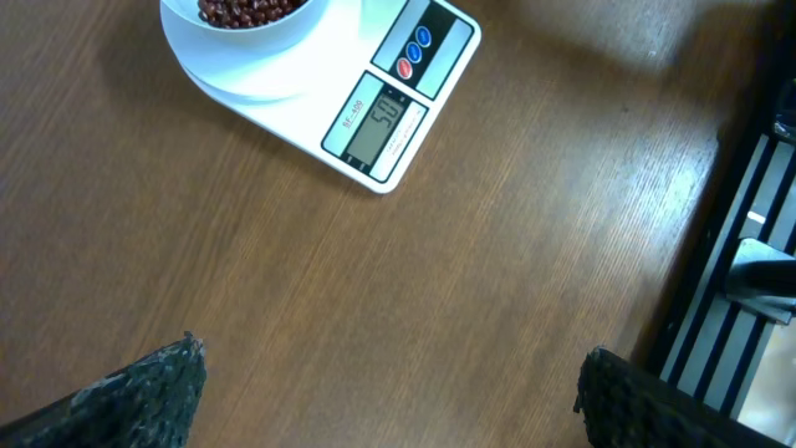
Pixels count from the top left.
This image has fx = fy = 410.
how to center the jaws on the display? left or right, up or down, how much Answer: The gripper is lined up with the display once it moves 0.014 m left and 0.008 m up.
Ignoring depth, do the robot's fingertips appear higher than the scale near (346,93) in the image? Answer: No.
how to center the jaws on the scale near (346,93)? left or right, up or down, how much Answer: The gripper is lined up with the scale once it moves 0.038 m left and 0.028 m up.
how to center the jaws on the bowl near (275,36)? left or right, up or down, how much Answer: The gripper is lined up with the bowl once it moves 0.076 m left and 0.067 m up.
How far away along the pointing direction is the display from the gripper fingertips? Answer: The remaining forward travel before the fingers are even with the display is 0.230 m.
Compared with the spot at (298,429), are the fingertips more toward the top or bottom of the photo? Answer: The fingertips are closer to the top edge than the spot at (298,429).
